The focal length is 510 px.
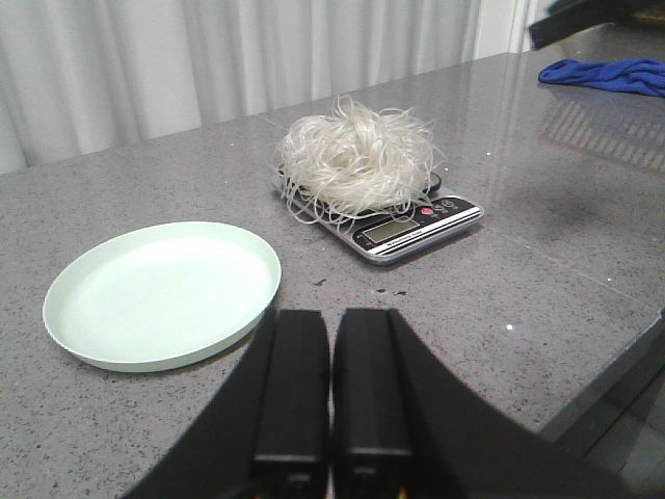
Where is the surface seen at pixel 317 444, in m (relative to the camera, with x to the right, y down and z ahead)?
(-0.002, 0.032, 0.074)

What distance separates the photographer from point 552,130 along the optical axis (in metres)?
0.76

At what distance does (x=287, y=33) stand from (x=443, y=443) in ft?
2.86

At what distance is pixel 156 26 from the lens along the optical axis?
2.377 feet

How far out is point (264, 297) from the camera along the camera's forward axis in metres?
0.42

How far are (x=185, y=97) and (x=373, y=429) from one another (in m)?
0.78

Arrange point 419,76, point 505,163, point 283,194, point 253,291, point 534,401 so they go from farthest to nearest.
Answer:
point 419,76 > point 505,163 > point 283,194 > point 253,291 > point 534,401

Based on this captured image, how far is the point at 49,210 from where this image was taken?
0.58 metres

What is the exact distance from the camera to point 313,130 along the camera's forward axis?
1.705 ft

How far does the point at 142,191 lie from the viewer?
2.013 feet

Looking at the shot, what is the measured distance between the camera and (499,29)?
3.711 ft

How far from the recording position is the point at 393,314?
11.2cm

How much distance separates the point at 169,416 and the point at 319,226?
254 millimetres

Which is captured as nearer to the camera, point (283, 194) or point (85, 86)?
point (283, 194)

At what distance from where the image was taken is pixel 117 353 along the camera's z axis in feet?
1.22

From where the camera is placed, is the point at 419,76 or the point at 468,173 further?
the point at 419,76

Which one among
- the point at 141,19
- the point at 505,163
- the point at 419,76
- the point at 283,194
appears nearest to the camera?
the point at 283,194

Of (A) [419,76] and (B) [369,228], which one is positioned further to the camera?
(A) [419,76]

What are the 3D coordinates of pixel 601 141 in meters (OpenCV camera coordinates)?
(0.373, -0.118, 0.715)

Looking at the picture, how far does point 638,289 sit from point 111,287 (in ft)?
1.47

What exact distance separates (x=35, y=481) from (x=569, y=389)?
0.33 m

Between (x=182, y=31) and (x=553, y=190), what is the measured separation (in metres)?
0.55

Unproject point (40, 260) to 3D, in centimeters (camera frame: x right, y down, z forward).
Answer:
(-27.9, 3.2, 48.9)
